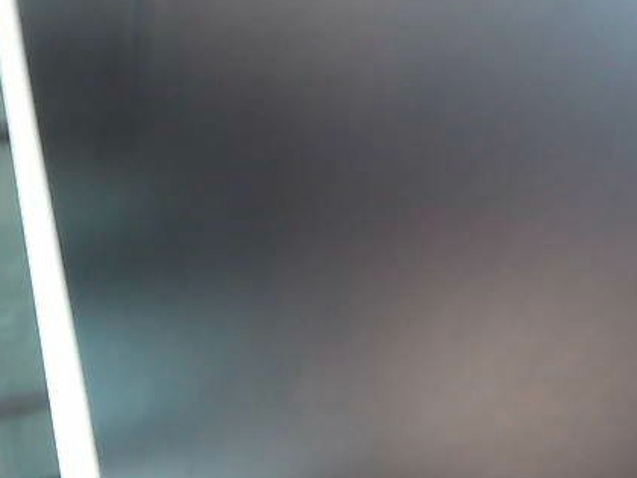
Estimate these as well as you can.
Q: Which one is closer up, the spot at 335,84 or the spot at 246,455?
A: The nearer one is the spot at 335,84.
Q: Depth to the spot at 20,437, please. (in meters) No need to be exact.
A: The depth is 1.72 m.
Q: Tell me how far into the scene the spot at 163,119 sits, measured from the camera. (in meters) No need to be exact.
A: The camera is 0.12 m from the spot at 163,119.
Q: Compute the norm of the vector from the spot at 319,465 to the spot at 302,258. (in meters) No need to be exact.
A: About 0.03 m apart.
